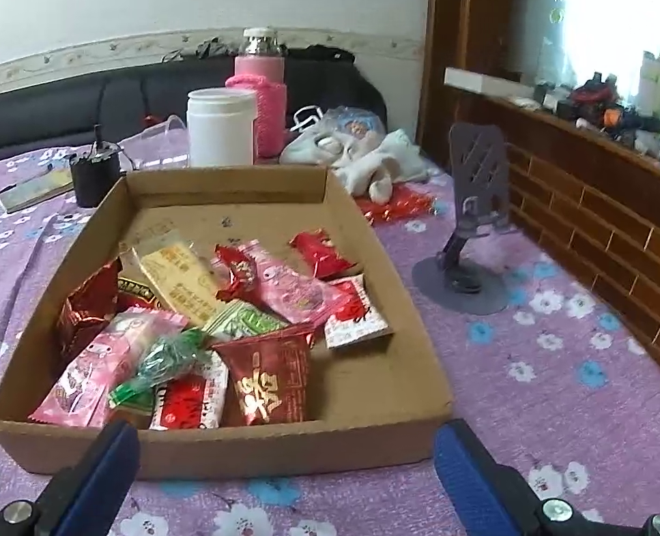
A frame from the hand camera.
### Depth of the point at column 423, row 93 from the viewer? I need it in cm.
159.5 centimeters.

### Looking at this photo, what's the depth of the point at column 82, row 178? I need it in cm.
39.7 centimeters.

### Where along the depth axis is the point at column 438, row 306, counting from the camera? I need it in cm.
29.9 centimeters.

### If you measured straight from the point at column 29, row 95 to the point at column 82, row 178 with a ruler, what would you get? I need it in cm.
130.6 centimeters.

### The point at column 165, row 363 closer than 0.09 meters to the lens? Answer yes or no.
No.

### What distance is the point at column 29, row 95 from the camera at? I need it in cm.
119.6 centimeters.

